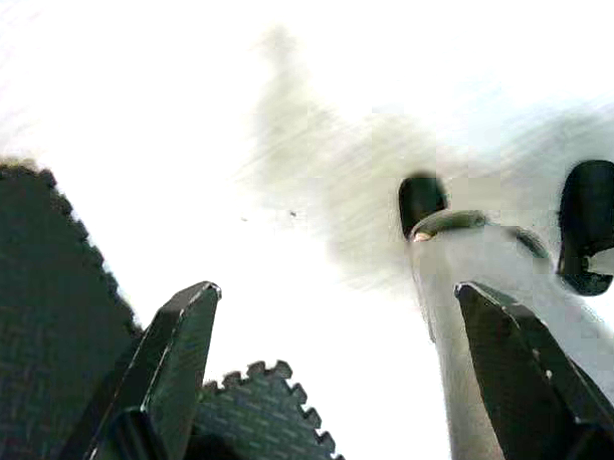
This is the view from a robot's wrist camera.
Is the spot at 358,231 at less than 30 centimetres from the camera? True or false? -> False.
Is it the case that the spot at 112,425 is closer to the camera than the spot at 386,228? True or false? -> True.
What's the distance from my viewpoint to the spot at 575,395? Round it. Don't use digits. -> Seven centimetres.
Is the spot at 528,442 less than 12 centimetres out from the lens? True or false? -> True.
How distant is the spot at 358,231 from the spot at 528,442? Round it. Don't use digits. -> Fifty-three centimetres.
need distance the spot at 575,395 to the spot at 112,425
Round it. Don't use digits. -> Eight centimetres.
